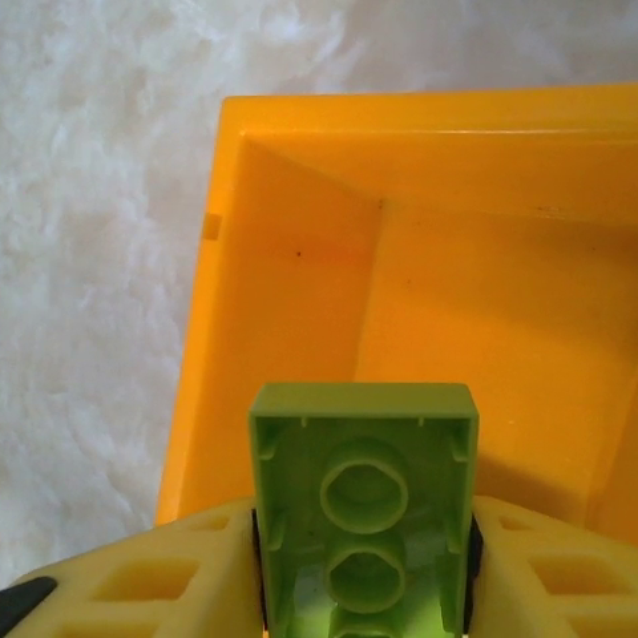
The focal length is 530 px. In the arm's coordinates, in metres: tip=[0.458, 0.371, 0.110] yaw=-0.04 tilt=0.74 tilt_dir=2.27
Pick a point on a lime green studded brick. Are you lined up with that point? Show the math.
Lime green studded brick: pixel (363, 479)
Going straight down, the gripper lands at: (366, 522)
Offset right in the picture ~ 0.007 m
Offset up in the picture ~ 0.010 m
Picture right, in the arm's axes = (cos(yaw), sin(yaw)) = (cos(-0.04), sin(-0.04)) = (0.999, -0.040)
Picture up, in the arm's axes = (-sin(yaw), cos(yaw)) = (0.040, 0.999)
Move = offset right * picture right + offset up * picture up = 0.007 * (0.999, -0.040) + 0.010 * (0.040, 0.999) = (0.007, 0.010) m
Goal = tip + move = (0.458, 0.371) + (0.007, 0.010) = (0.465, 0.381) m
Distance to move = sqrt(0.007**2 + 0.010**2) = 0.012 m
Lined up (within 0.02 m)? 0.012 < 0.02, so yes
